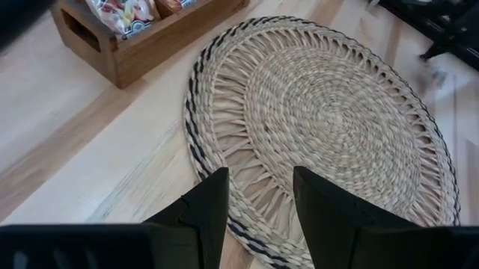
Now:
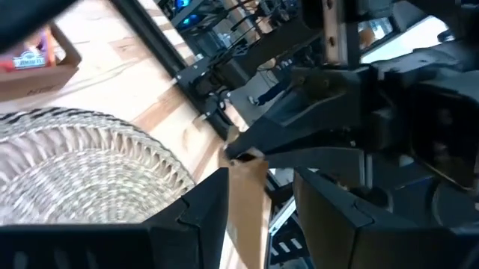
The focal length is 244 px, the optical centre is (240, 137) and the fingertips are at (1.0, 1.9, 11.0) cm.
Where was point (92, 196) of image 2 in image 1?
[306, 84]
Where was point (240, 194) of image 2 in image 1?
out of view
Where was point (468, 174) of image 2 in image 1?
out of view
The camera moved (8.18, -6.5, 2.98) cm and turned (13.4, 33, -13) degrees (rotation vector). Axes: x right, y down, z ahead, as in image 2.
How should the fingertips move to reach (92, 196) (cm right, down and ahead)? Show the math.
Same point in image 1: (306, 84)
Lens distortion: small
With the camera's turn undone = (306, 84) rotated by (-13.4, -33, 13) degrees = (166, 142)
Parallax in x = 166 - 92 = 74 px
Pixels from centre = 166 - 240 = -74 px
Depth = (focal length × move right - pixels from centre × move ahead) / parallax = (244 × 8.18 - (-74) × 2.98) / 74 = (1995.92 - (-220.52)) / 74 = 2216.44 / 74 = 30.0 cm
Right of the camera ≈ -18.5 cm
Down from the camera ≈ 7.4 cm
Offset = (right, down, depth) - fingertips = (-18.5, 7.4, 30.0) - (1.0, 1.9, 11.0) = (-19.5, 5.5, 19.0) cm
Between the fingers? no
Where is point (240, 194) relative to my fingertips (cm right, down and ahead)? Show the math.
Same point in image 1: out of view, so can't triangulate
Depth by eye ≈ 14.0 cm
Right of the camera = (x - centre x) × depth / focal length = (240 - 240) × 14.0 / 244 = 0.0 cm
Down from the camera = (y - centre y) × depth / focal length = (194 - 137) × 14.0 / 244 = 3.3 cm
Offset = (right, down, depth) - fingertips = (0.0, 3.3, 14.0) - (1.0, 1.9, 11.0) = (-1.0, 1.4, 3.0) cm
Between the fingers? no
